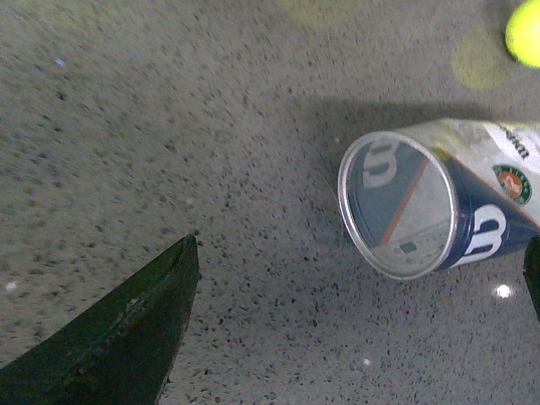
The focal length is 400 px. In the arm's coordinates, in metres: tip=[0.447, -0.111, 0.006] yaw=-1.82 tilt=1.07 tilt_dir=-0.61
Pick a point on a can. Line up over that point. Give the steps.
Can: pixel (447, 193)
Where the gripper would land: (214, 295)
Error right in the picture ≈ 0.074 m
Error up in the picture ≈ 0.043 m
Picture right, in the arm's axes = (cos(yaw), sin(yaw)) = (cos(-1.82), sin(-1.82)) = (-0.247, -0.969)
Picture up, in the arm's axes = (-sin(yaw), cos(yaw)) = (0.969, -0.247)
Move = error right × picture right + error up × picture up = 0.074 × (-0.247, -0.969) + 0.043 × (0.969, -0.247) = (0.023, -0.082) m
Target = tip + move = (0.447, -0.111) + (0.023, -0.082) = (0.470, -0.193) m
Length of the move = √(0.023² + (-0.082)²) = 0.085 m
Lined up before the move (within 0.02 m)? 0.085 ≥ 0.02, so no
